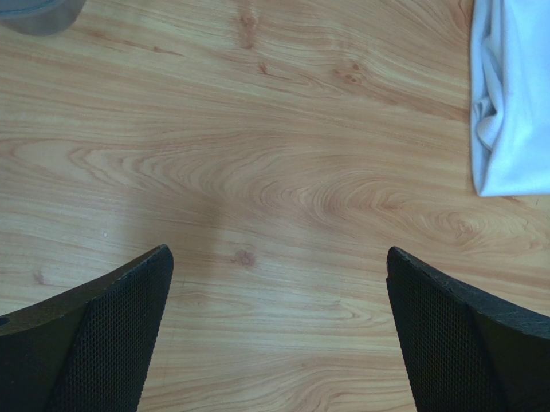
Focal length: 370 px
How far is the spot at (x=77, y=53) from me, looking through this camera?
0.243 metres
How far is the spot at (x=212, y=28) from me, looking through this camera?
0.269 metres
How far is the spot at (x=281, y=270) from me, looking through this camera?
0.279 metres
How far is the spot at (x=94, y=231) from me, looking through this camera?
0.243 metres
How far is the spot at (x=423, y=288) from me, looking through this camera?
0.109 metres
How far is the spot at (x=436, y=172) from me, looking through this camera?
0.322 metres
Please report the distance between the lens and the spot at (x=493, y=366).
0.074 metres
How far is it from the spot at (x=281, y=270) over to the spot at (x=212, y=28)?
0.185 metres
